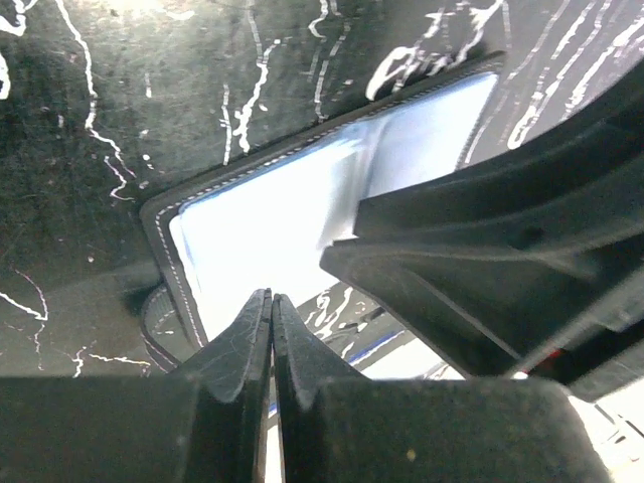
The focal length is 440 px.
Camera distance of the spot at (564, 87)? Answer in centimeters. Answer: 26.7
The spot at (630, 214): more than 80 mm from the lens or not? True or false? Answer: True.
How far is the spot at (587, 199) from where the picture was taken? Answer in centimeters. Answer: 12.1
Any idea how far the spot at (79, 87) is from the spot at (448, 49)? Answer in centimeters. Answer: 13.2
